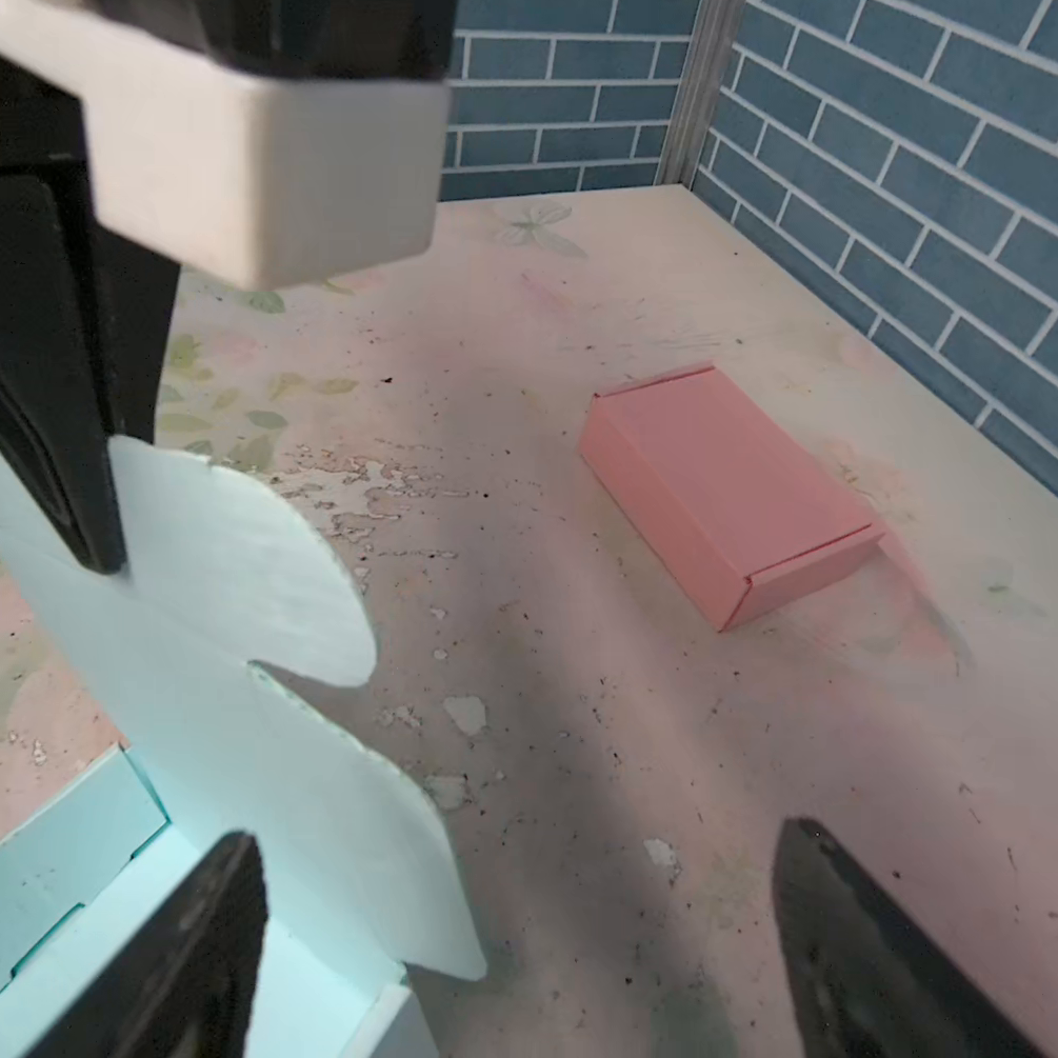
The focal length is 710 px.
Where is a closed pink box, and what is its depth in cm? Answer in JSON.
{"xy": [725, 496], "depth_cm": 40.5}
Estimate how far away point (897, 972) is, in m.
0.068
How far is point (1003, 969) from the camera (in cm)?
29.3
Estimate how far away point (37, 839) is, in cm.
24.5
